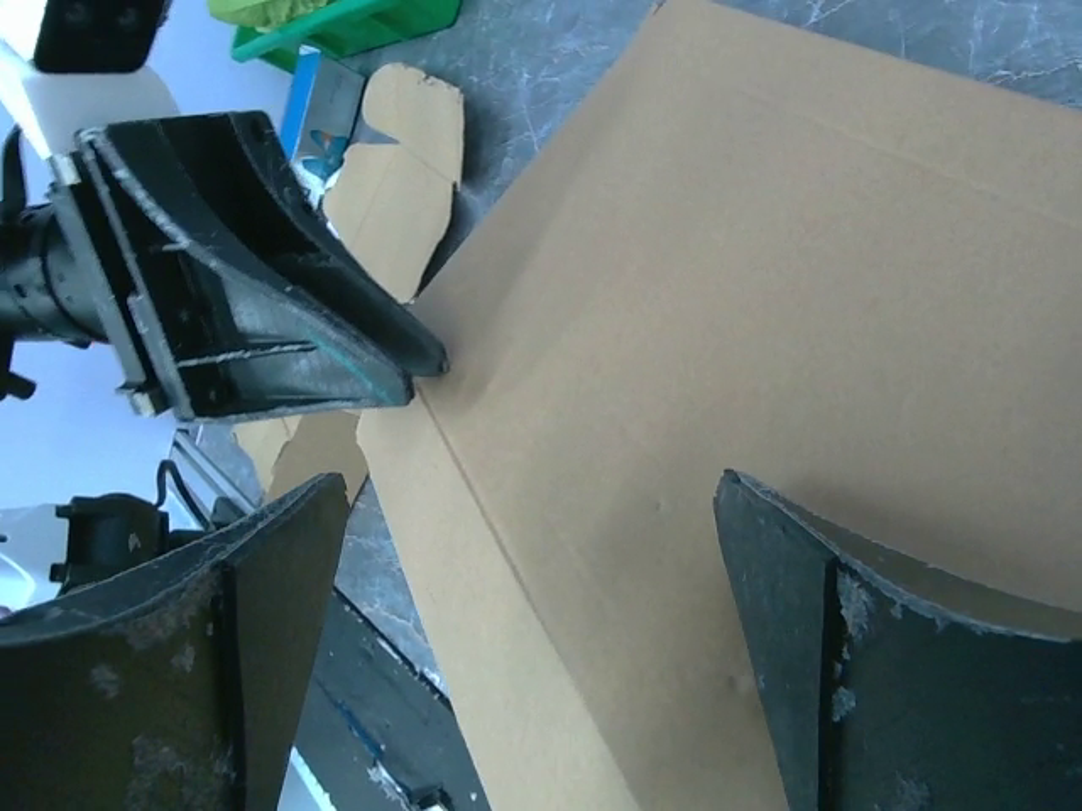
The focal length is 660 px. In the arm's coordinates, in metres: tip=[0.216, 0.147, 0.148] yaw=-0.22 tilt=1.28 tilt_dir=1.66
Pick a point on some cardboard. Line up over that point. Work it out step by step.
Cardboard: pixel (790, 271)
Going straight down, the gripper lands at: (640, 501)
Error right in the image ≈ 0.040 m
Error up in the image ≈ 0.061 m
Image right, in the arm's axes = (cos(yaw), sin(yaw)) = (cos(-0.22), sin(-0.22)) = (0.976, -0.218)
Image up, in the arm's axes = (-sin(yaw), cos(yaw)) = (0.218, 0.976)
Move = error right · image right + error up · image up = 0.040 · (0.976, -0.218) + 0.061 · (0.218, 0.976) = (0.052, 0.051) m
New position = tip + move = (0.216, 0.147) + (0.052, 0.051) = (0.268, 0.198) m
Distance to move = √(0.052² + 0.051²) = 0.073 m
Already lined up (within 0.02 m)? 0.073 ≥ 0.02, so no
